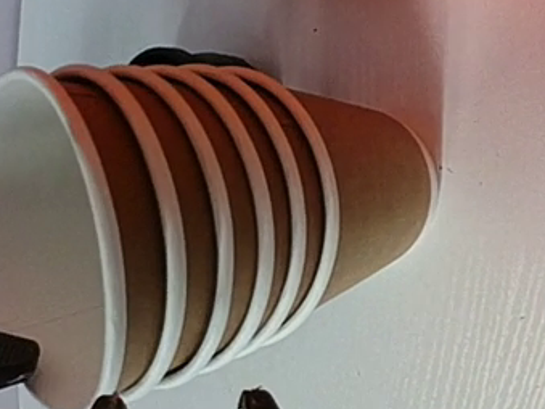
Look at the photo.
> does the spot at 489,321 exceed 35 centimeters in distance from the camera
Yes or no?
No.
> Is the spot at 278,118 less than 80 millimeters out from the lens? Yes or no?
No.
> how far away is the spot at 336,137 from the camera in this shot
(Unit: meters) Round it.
0.16 meters.
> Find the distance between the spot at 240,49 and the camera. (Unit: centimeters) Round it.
29 centimeters.
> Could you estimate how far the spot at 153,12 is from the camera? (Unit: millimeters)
341 millimeters.
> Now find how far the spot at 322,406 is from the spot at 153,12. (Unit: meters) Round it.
0.26 meters.
